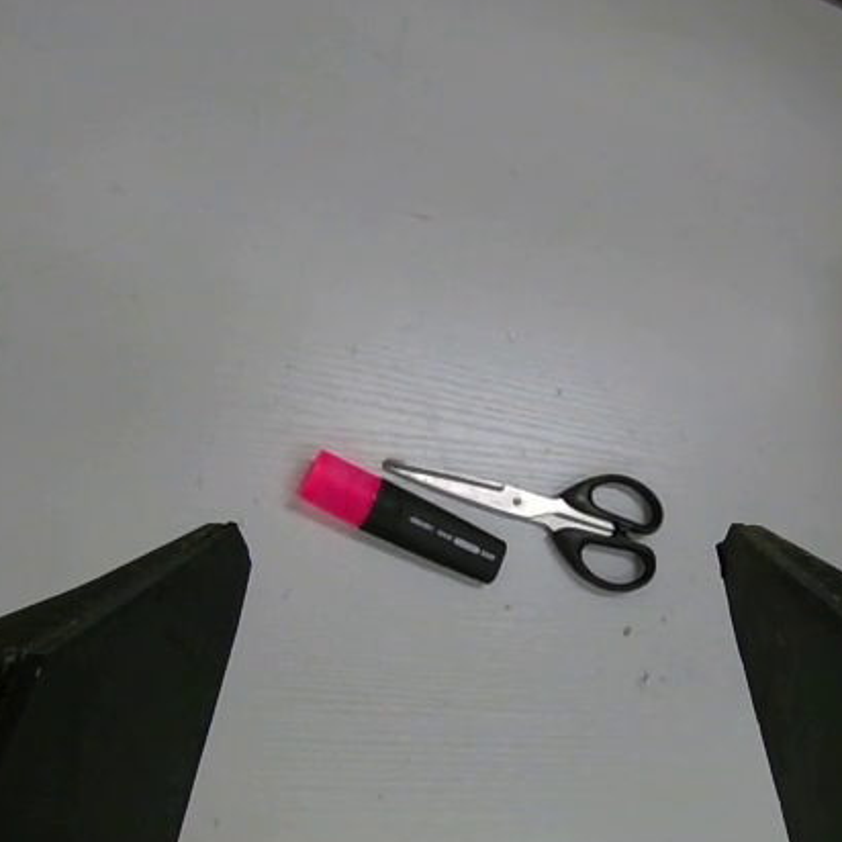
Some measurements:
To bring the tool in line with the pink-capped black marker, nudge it left.
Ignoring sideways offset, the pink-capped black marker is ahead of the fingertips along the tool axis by 137 millimetres.
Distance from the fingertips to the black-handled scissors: 284 millimetres.
